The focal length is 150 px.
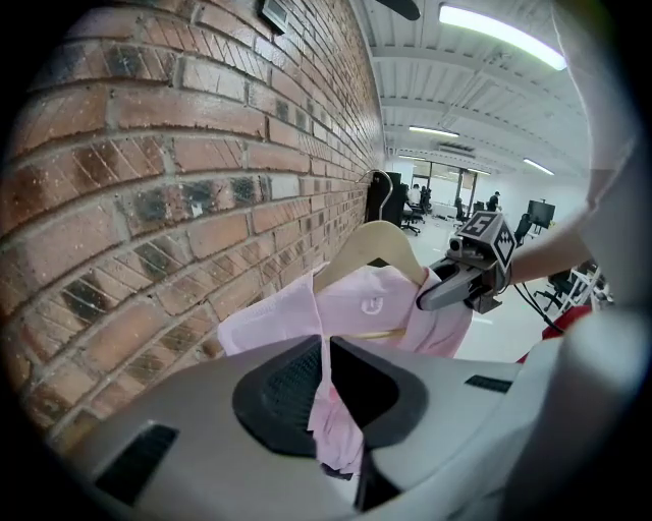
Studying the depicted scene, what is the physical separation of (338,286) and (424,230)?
4.34m

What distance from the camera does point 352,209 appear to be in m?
1.08

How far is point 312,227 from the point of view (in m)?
0.52

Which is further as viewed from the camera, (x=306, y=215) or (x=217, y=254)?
(x=306, y=215)

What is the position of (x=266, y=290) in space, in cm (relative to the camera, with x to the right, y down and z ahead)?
(-14.0, 7.3, 34.9)

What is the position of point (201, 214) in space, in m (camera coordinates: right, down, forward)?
(-0.173, -0.064, 0.176)

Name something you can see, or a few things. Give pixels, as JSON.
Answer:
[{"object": "garment", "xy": [366, 304]}]

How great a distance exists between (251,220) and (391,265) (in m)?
0.25

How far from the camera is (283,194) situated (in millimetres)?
340

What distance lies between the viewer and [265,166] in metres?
0.27

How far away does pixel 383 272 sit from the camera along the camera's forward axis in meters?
0.21

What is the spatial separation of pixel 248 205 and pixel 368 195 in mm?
1702

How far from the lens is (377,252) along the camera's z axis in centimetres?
18.8

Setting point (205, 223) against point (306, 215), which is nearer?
point (205, 223)

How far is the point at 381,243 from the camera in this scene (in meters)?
0.18

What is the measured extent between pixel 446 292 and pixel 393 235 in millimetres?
110

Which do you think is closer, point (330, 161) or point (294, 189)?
point (294, 189)

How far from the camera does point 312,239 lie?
53.7cm
